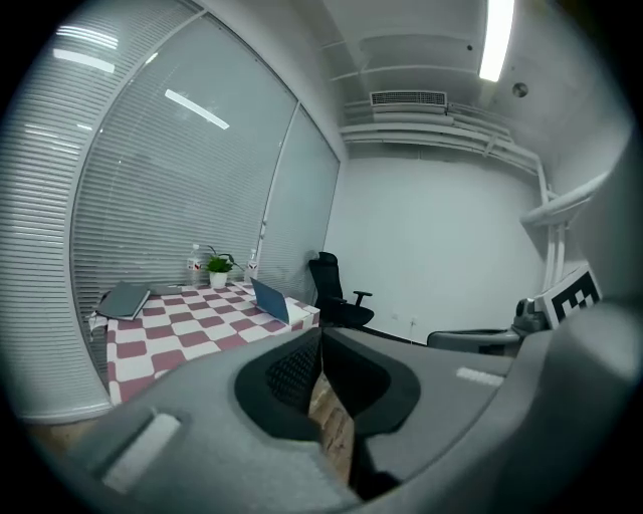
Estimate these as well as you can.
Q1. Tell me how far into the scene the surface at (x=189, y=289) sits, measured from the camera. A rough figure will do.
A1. 0.6 metres

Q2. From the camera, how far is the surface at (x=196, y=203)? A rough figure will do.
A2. 0.6 metres

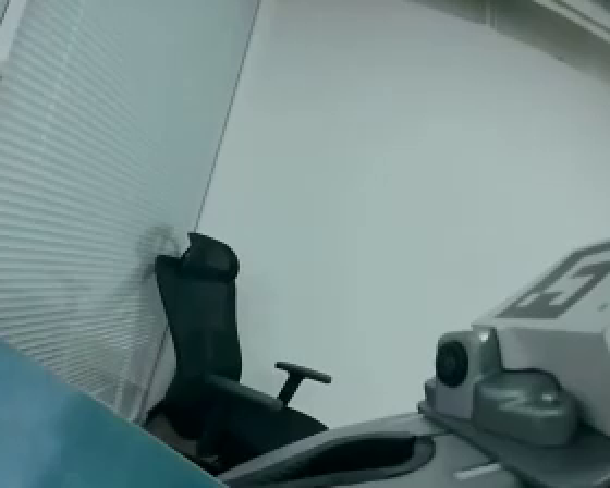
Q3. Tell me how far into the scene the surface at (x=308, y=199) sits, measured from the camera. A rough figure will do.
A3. 1.7 metres

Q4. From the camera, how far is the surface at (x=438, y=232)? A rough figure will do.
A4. 1.7 metres

